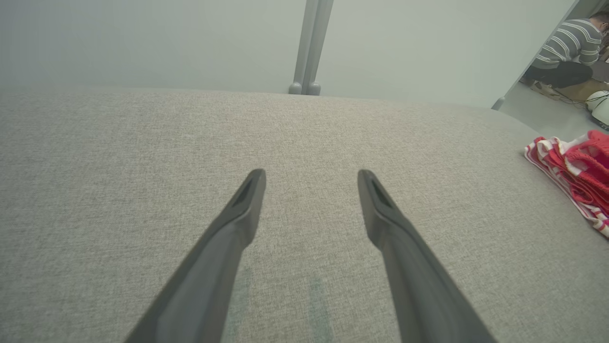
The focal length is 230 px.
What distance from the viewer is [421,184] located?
248mm

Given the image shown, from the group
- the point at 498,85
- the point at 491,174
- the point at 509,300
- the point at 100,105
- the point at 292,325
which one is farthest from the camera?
the point at 498,85

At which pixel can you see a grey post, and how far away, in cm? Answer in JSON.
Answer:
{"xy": [305, 46], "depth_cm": 56.6}

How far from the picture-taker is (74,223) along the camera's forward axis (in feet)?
0.474

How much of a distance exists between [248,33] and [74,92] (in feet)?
1.174

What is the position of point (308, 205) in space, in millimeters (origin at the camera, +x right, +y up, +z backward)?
(3, -34, -195)

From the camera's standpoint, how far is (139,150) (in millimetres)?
198

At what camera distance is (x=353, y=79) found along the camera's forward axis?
2.242ft

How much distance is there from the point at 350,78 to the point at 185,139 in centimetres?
56.9

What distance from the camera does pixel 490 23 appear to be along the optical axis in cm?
68.8

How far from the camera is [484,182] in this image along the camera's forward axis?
272 mm

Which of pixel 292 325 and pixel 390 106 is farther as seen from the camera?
pixel 390 106

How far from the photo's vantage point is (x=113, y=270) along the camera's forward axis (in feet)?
0.432

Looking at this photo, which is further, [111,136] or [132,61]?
[132,61]

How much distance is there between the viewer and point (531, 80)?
2.021 m

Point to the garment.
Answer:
(577, 176)

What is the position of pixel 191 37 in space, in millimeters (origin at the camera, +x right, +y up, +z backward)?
(-236, 263, -472)

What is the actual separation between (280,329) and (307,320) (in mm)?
16

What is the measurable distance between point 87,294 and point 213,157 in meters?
0.125
